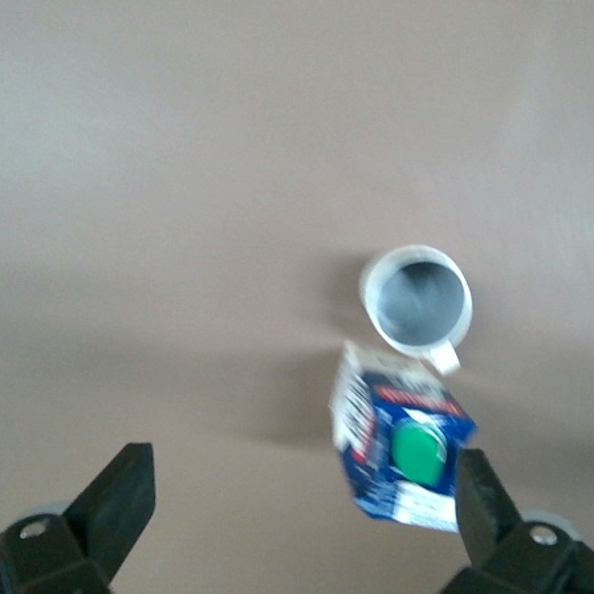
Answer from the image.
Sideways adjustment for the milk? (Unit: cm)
4.8 cm to the right
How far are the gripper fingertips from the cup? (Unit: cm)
around 35.6 cm
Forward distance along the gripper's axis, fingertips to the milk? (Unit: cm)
around 13.9 cm
